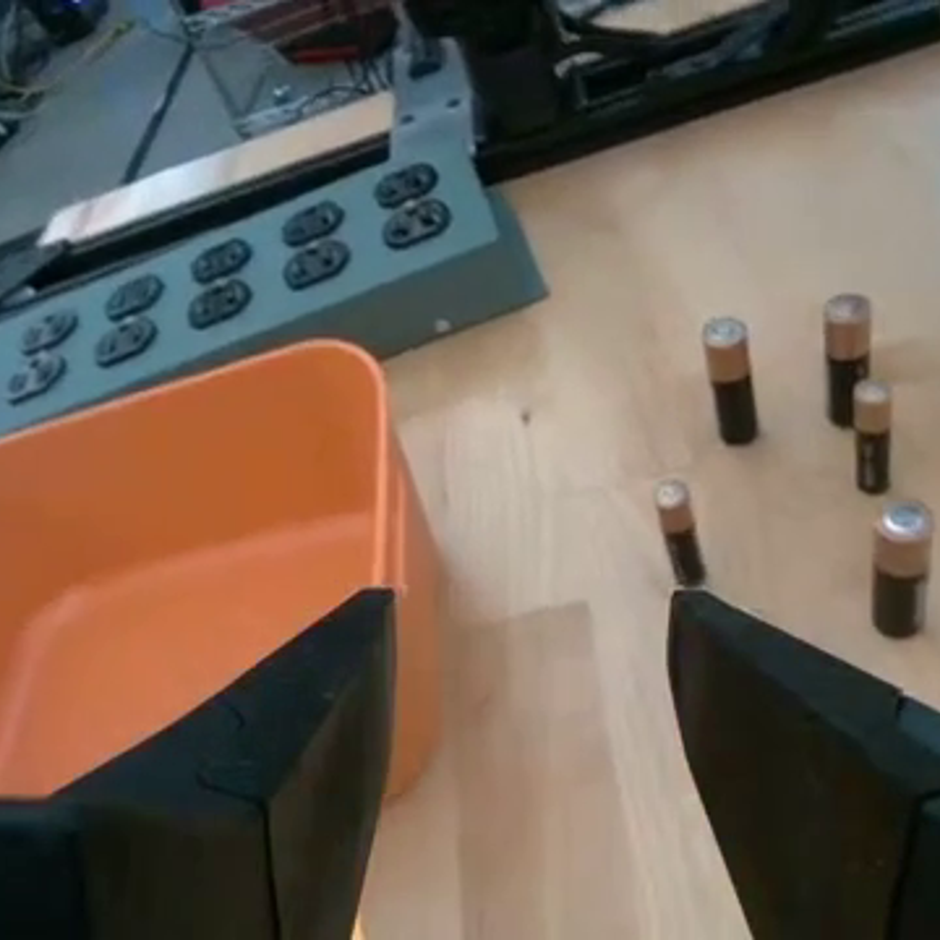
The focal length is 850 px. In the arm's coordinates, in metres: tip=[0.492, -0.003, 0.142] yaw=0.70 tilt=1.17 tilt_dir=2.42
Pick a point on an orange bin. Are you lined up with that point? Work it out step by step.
Orange bin: at (108, 557)
Where the gripper would land if it went straight down: below the image
Error right in the image ≈ -0.209 m
Error up in the image ≈ 0.157 m
Image right, in the arm's axes = (cos(yaw), sin(yaw)) = (cos(0.70), sin(0.70)) = (0.765, 0.644)
Image up, in the arm's axes = (-sin(yaw), cos(yaw)) = (-0.644, 0.765)
Move = error right × image right + error up × image up = -0.209 × (0.765, 0.644) + 0.157 × (-0.644, 0.765) = (-0.261, -0.014) m
Target = tip + move = (0.492, -0.003) + (-0.261, -0.014) = (0.231, -0.017) m
Distance to move = √((-0.261)² + (-0.014)²) = 0.261 m
Lined up (within 0.02 m)? 0.261 ≥ 0.02, so no
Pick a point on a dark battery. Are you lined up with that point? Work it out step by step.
Dark battery: at (721, 330)
Where the gripper would land if it went straight down: below the image
Error right in the image ≈ 0.043 m
Error up in the image ≈ 0.161 m
Image right, in the arm's axes = (cos(yaw), sin(yaw)) = (cos(0.70), sin(0.70)) = (0.765, 0.644)
Image up, in the arm's axes = (-sin(yaw), cos(yaw)) = (-0.644, 0.765)
Move = error right × image right + error up × image up = 0.043 × (0.765, 0.644) + 0.161 × (-0.644, 0.765) = (-0.071, 0.151) m
Target = tip + move = (0.492, -0.003) + (-0.071, 0.151) = (0.421, 0.148) m
Distance to move = √((-0.071)² + 0.151²) = 0.167 m
Lined up (within 0.02 m)? 0.167 ≥ 0.02, so no
